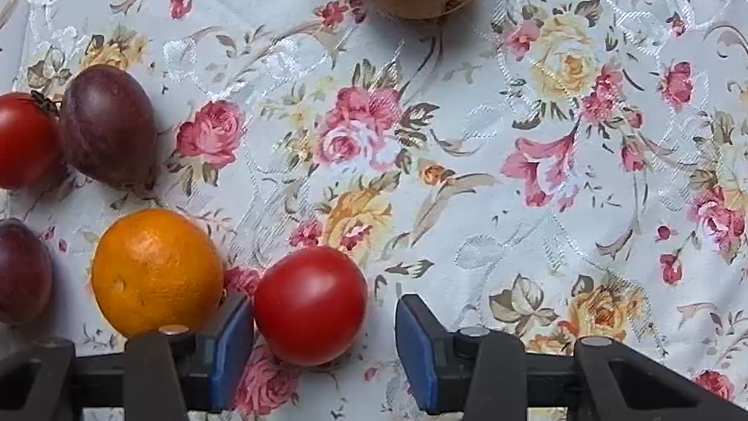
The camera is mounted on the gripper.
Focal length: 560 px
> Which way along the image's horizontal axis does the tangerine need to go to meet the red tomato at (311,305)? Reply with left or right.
right
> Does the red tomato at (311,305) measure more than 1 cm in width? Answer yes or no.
Yes
